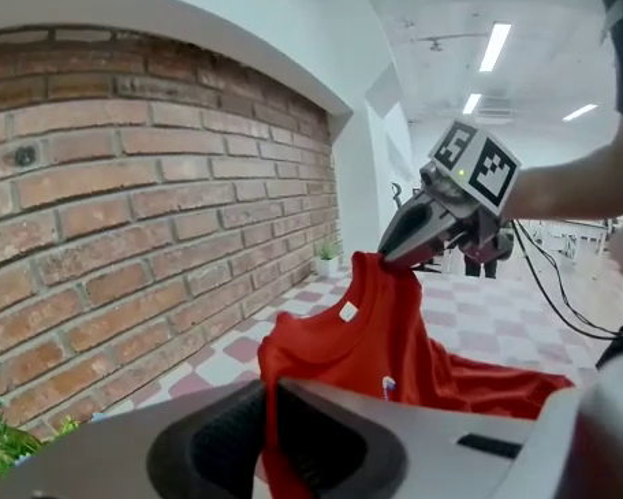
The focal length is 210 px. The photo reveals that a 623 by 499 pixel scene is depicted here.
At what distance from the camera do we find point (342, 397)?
0.081 m

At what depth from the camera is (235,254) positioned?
0.480m

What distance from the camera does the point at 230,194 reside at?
464mm

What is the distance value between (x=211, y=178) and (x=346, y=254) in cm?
82.1

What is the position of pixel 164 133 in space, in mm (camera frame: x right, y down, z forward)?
(-266, -237, 316)

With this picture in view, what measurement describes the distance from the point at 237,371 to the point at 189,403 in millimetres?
318

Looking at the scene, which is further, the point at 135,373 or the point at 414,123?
the point at 414,123

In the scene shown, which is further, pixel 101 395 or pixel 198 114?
pixel 198 114

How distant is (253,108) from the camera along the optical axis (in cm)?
53.2

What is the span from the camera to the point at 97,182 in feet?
0.707

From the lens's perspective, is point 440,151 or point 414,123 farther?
point 414,123

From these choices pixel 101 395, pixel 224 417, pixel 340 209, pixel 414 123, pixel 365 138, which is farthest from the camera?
pixel 414 123

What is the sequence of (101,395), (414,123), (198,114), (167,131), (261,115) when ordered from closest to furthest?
1. (101,395)
2. (167,131)
3. (198,114)
4. (261,115)
5. (414,123)

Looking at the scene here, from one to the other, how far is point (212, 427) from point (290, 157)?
0.741 metres

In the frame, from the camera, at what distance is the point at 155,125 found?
0.296 m

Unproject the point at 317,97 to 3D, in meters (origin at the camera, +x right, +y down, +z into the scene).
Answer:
(0.044, -0.570, 0.717)

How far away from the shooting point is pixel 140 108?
10.50 inches

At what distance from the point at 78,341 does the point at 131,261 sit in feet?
0.528

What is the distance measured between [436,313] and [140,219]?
660 millimetres

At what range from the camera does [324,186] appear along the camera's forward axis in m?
0.918

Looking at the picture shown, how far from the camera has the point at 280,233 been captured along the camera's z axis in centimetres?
64.0

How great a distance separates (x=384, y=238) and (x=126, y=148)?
437mm

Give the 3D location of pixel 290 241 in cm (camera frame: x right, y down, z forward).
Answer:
(-6.9, -2.8, 68.7)
